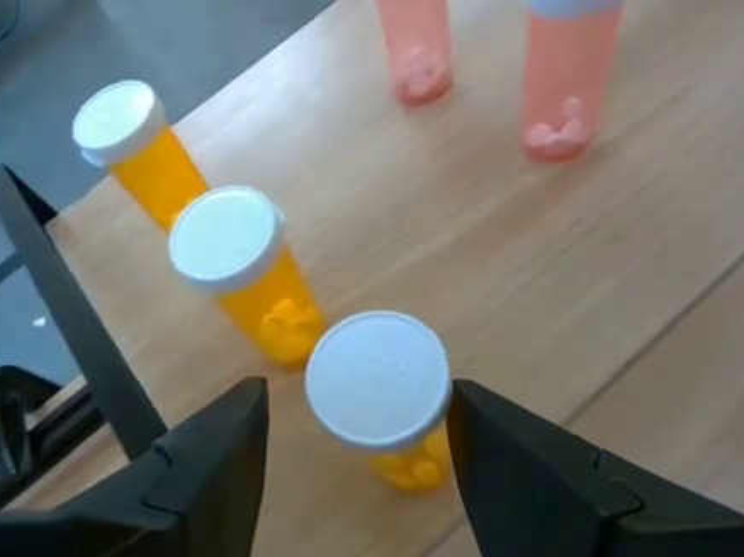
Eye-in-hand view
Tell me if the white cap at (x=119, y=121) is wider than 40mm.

No

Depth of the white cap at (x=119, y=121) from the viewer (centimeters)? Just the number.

15.5

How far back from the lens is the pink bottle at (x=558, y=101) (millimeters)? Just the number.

169

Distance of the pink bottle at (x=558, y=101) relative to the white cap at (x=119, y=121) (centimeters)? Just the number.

13.1

